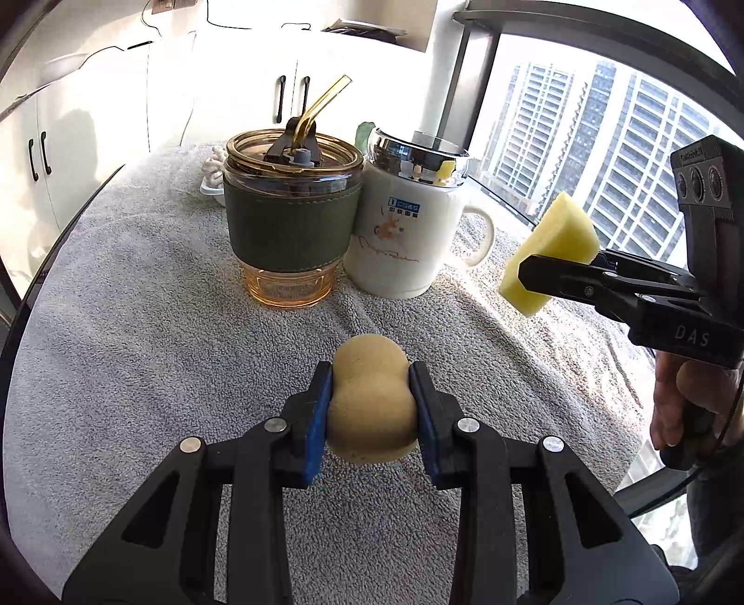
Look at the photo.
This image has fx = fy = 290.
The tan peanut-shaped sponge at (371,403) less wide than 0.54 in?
no
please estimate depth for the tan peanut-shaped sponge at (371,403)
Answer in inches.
3.7 in
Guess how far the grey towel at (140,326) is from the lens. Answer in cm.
16.3 cm
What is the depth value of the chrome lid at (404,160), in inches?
6.5 in
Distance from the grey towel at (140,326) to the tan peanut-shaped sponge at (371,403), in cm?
18.6 cm
